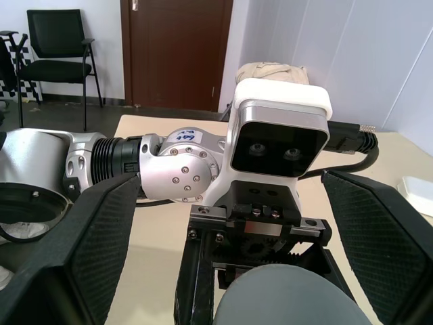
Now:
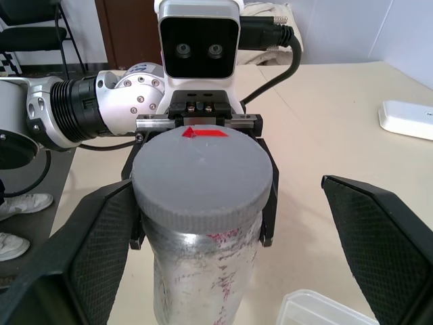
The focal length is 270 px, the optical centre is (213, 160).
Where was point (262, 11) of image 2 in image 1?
[279, 72]
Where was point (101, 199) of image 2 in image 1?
on the gripper
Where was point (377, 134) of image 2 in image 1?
hidden
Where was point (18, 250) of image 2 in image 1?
[1, 284]
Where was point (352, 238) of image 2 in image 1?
on the gripper
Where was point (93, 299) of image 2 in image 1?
on the gripper
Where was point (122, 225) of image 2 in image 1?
on the gripper
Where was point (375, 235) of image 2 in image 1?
on the gripper
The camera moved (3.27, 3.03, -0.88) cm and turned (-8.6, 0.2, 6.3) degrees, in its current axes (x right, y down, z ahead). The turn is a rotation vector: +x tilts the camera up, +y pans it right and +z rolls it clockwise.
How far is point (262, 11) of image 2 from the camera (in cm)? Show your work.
Same point in image 1: (279, 72)
Lens distortion: small
With the camera's turn undone = (279, 72) rotated by (8.6, -0.2, -6.3) degrees = (269, 17)
Disparity in x = 269 − 262 = 7 px, too small to triangulate
Depth ≈ 115.6 cm
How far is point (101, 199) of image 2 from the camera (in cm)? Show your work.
Same point in image 1: it moves with the camera, so can't triangulate
Depth ≈ 7.2 cm
